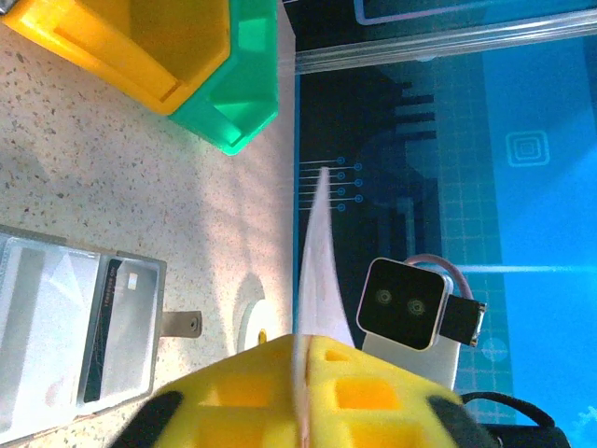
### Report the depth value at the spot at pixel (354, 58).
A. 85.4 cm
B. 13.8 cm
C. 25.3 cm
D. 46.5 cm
A

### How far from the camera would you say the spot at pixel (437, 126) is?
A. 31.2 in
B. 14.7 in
A

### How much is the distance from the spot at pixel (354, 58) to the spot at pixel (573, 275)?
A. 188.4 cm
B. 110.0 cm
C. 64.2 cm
C

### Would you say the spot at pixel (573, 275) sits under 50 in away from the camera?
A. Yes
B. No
A

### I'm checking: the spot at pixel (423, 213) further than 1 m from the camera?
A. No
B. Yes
A

